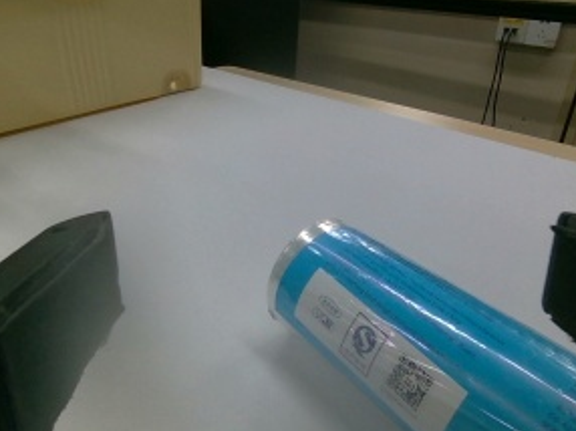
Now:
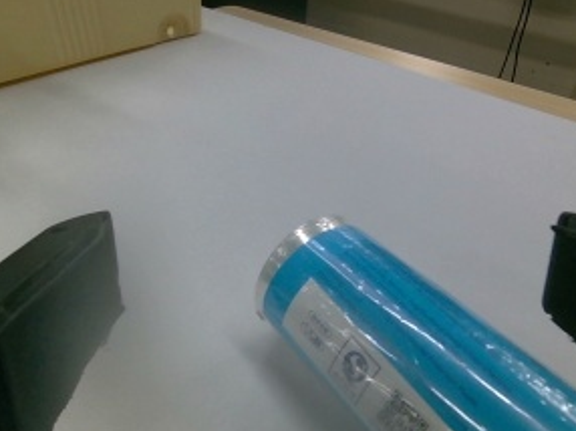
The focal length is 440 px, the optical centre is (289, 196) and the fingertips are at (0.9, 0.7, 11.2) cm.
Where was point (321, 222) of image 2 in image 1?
[323, 224]
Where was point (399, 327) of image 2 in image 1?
[403, 301]
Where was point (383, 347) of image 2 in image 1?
[389, 320]
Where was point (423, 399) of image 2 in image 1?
[428, 358]
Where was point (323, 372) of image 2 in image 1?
[334, 352]
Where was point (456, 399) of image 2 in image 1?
[456, 354]
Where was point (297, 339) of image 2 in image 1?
[308, 325]
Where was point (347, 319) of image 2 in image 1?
[354, 299]
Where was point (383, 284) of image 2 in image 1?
[385, 268]
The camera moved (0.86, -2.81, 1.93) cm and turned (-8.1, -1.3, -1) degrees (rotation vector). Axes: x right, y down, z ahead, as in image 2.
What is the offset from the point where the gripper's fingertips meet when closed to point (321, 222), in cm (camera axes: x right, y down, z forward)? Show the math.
In image 1: (323, 224)
Lens distortion: small
With the camera's turn undone = (323, 224) rotated by (8.1, 1.3, 1) degrees = (333, 162)
Disparity in y = 162 - 222 = -60 px
Pixels from centre = 162 - 196 = -34 px
Depth = (focal length × move down - pixels from centre × move ahead) / disparity = (440 × (-2.81) - (-34) × 1.93) / (-60) = (-1236.4 - (-65.62)) / (-60) = -1170.78 / (-60) = 19.5 cm
Right of the camera = (x - centre x) × depth / focal length = (321 - 289) × 19.5 / 440 = 1.4 cm
Down from the camera = (y - centre y) × depth / focal length = (222 - 196) × 19.5 / 440 = 1.2 cm
Offset = (right, down, depth) - fingertips = (1.4, 1.2, 19.5) - (0.9, 0.7, 11.2) = (0.5, 0.5, 8.3) cm
Between the fingers? no
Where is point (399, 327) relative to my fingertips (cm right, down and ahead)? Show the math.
In image 1: (403, 301)
Lens distortion: small
With the camera's turn undone = (403, 301) rotated by (8.1, 1.3, 1) degrees = (410, 239)
Disparity in y = 239 - 327 = -88 px
Pixels from centre = 239 - 196 = 43 px
Depth = (focal length × move down - pixels from centre × move ahead) / disparity = (440 × (-2.81) - 43 × 1.93) / (-88) = (-1236.4 - 82.99) / (-88) = -1319.39 / (-88) = 15.0 cm
Right of the camera = (x - centre x) × depth / focal length = (399 - 289) × 15.0 / 440 = 3.8 cm
Down from the camera = (y - centre y) × depth / focal length = (327 - 196) × 15.0 / 440 = 4.5 cm
Offset = (right, down, depth) - fingertips = (3.8, 4.5, 15.0) - (0.9, 0.7, 11.2) = (2.9, 3.8, 3.8) cm
Between the fingers? no
